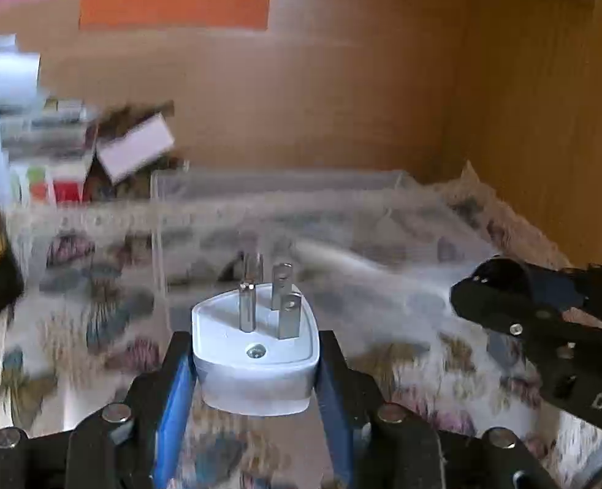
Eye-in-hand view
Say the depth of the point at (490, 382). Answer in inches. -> roughly 10.2 in
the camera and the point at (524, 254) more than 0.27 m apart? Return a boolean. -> true
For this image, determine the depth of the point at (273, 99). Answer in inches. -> roughly 16.8 in
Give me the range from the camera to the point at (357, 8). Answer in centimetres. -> roughly 40.0 cm
